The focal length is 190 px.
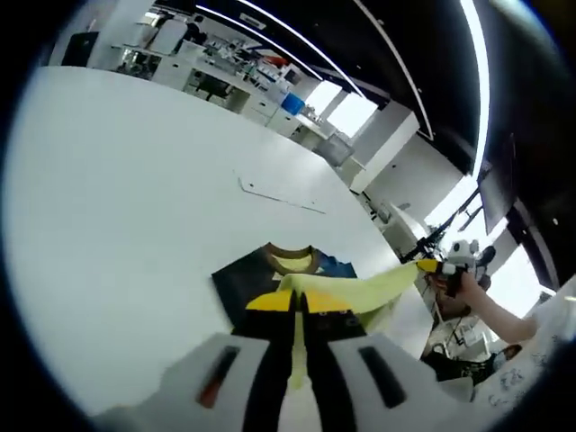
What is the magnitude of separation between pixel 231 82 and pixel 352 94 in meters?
5.07

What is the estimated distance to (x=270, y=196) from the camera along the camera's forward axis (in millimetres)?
472

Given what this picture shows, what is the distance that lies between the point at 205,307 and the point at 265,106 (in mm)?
2341

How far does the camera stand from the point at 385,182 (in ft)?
16.08

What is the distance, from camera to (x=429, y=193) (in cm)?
403.8

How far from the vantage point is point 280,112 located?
219.2 centimetres

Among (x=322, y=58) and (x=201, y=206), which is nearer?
(x=201, y=206)

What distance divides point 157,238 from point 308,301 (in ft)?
0.74

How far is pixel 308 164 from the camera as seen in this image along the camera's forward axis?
36.56 inches

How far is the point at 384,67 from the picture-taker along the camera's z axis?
2.77 metres

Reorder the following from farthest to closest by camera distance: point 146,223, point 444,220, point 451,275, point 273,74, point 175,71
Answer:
point 273,74
point 444,220
point 175,71
point 451,275
point 146,223

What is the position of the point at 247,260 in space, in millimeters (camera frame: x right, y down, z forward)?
(-74, 75, 269)

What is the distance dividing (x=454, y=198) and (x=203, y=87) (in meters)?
5.86

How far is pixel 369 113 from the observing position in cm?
493.4

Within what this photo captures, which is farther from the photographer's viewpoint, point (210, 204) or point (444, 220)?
point (444, 220)

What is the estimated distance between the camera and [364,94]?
4.98 m

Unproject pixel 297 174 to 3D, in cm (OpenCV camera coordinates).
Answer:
(0.4, -13.8, 72.1)

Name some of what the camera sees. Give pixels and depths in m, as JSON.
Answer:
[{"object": "thin strip", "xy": [279, 193], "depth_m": 0.516}]
